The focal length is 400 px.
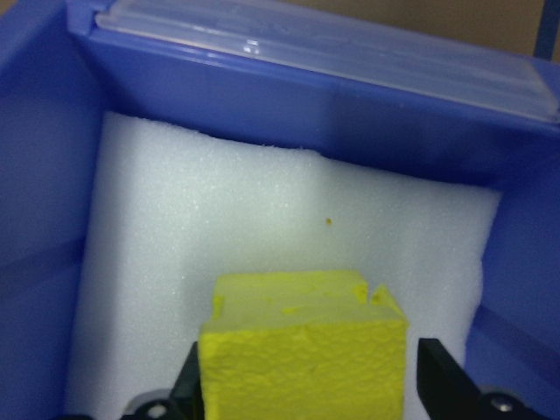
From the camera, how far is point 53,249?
150 millimetres

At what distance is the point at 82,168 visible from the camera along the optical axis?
158mm

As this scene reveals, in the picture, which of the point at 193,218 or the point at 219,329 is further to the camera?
the point at 193,218

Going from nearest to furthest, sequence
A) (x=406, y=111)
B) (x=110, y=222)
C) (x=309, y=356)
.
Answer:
(x=309, y=356)
(x=406, y=111)
(x=110, y=222)

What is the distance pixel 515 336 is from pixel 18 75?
0.640 feet

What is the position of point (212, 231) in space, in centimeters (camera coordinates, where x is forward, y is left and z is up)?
(17.5, 3.1, -0.9)

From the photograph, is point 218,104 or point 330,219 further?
point 330,219

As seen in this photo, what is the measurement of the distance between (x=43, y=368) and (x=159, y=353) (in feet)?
0.145

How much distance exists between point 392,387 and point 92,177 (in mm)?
138

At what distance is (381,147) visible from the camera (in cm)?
17.0

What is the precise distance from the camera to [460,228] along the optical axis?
180 millimetres

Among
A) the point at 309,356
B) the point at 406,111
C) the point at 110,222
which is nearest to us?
the point at 309,356

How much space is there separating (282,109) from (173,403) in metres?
0.105

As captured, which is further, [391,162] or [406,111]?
[391,162]

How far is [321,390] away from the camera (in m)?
0.116

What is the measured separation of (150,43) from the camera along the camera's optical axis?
13.3cm

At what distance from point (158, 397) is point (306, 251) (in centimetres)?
8.7

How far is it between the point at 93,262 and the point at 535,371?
0.179 m

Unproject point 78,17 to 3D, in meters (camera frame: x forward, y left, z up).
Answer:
(0.131, 0.066, 0.062)

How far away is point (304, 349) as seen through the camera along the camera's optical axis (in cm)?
11.6

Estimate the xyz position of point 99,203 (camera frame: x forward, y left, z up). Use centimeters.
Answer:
(17.0, 7.7, 0.3)

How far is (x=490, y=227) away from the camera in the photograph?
7.13 inches

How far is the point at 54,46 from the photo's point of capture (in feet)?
0.418
